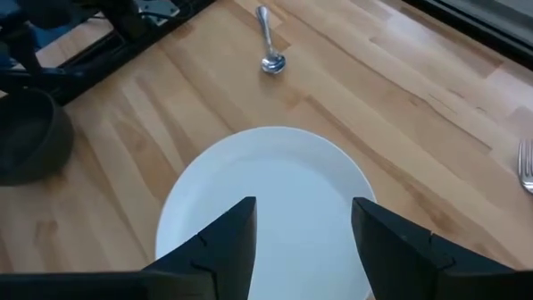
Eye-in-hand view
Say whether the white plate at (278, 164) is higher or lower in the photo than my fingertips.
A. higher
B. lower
A
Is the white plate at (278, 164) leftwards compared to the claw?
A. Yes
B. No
A
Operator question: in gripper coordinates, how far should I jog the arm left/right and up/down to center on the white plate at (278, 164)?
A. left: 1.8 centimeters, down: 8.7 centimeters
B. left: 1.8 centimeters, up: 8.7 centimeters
A
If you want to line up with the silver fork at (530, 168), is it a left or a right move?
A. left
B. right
B
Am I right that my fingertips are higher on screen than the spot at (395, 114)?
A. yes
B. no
B
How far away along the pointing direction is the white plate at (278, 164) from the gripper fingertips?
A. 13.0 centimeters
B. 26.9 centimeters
B
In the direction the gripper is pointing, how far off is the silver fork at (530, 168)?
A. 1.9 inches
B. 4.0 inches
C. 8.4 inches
C
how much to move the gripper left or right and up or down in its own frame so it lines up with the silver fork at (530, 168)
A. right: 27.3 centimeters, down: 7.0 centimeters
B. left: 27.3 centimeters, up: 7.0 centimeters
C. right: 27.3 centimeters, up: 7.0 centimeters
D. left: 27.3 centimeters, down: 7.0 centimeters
A
